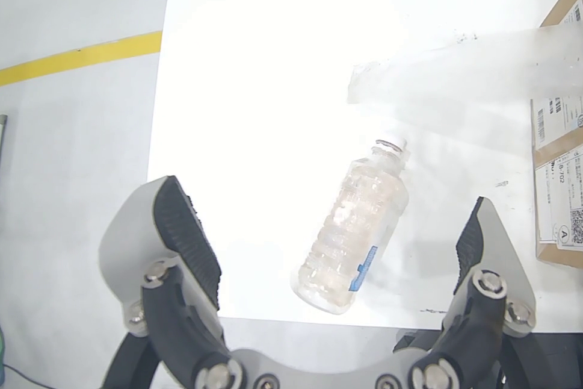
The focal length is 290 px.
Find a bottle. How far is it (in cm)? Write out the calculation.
Location: (358, 228)
Endpoints: (318, 307), (402, 137)
Apparent size = √((402 - 318)² + (307 - 137)²) = 190 px
Physical size ≈ 17.2 cm
Depth = focal length · physical size / apparent size = 290 · 17.2 / 190 = 26.3 cm
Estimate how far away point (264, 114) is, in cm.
36.0
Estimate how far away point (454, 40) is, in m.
0.33
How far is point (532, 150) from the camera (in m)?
0.30
